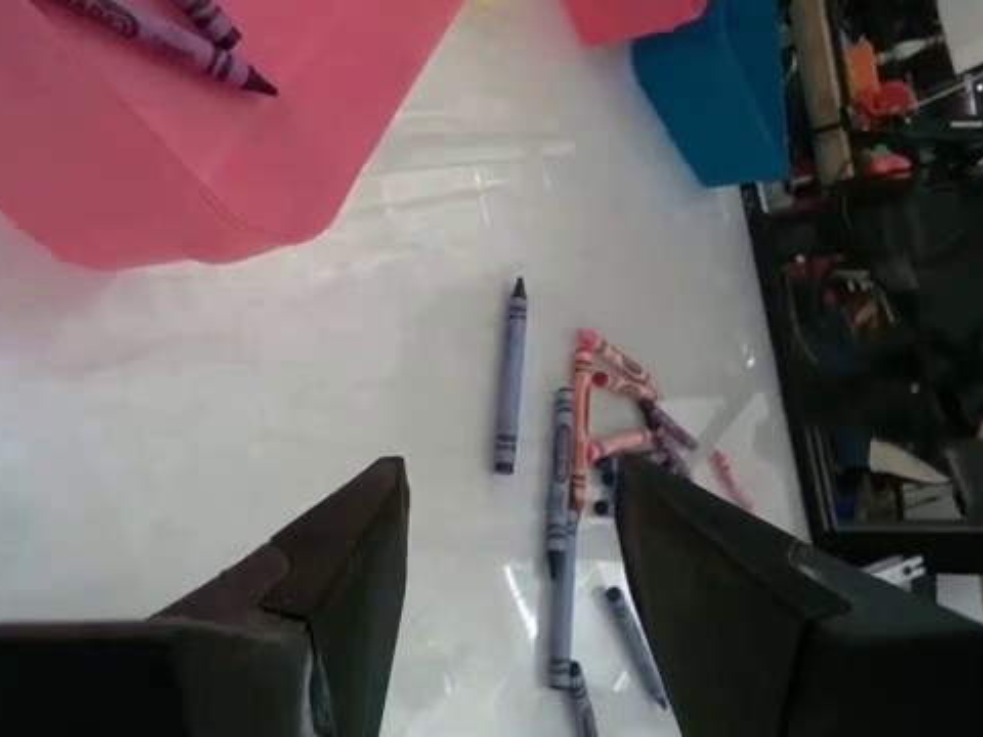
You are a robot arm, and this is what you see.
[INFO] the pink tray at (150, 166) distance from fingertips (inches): 3.1
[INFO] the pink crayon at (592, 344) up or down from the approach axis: down
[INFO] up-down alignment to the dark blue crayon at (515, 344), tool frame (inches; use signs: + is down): 1.4
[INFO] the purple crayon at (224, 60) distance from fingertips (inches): 5.9
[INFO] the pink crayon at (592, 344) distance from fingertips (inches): 10.8
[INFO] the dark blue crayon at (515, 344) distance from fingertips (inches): 7.7
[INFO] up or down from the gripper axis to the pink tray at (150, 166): up
